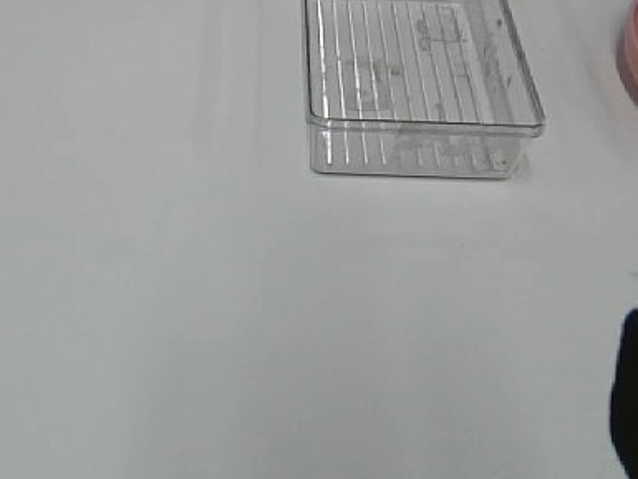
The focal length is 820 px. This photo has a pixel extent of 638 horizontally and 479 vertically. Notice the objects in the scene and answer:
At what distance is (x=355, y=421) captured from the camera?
0.386m

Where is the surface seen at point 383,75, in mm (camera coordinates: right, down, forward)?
(43, -109, 537)

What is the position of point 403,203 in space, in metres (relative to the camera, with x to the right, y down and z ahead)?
(0.048, -0.021, 0.472)

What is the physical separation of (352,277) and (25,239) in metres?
0.173

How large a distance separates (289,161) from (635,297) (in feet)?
0.663

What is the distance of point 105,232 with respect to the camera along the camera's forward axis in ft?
1.431

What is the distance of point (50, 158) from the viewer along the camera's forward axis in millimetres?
464

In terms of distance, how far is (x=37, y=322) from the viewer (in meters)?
0.400

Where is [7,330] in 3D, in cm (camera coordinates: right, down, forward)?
(-15.0, 4.4, 39.6)

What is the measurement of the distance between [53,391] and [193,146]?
16.7 cm

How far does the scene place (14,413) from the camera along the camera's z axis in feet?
1.219

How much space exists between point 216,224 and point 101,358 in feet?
0.317

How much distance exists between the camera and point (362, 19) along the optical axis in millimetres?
571

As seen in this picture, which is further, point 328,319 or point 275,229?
point 275,229

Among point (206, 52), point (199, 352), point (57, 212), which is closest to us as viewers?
point (199, 352)

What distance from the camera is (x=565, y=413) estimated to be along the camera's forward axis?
401mm

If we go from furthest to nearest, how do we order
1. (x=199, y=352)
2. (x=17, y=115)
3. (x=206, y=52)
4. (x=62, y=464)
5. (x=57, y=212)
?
(x=206, y=52)
(x=17, y=115)
(x=57, y=212)
(x=199, y=352)
(x=62, y=464)

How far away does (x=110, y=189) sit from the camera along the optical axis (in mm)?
454

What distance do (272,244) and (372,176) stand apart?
79mm

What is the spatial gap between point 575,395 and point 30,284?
0.272 metres

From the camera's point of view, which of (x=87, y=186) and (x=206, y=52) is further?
(x=206, y=52)

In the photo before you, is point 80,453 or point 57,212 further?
point 57,212

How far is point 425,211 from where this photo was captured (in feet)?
1.542
